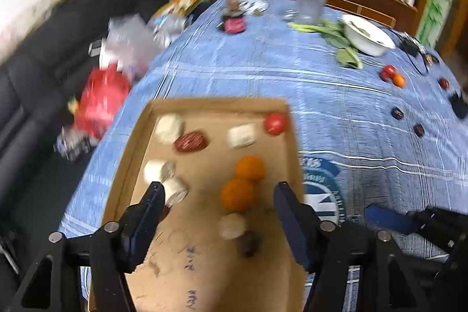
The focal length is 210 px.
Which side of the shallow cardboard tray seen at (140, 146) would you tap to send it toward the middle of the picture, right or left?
Left
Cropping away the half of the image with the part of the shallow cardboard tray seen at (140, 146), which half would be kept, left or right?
Right
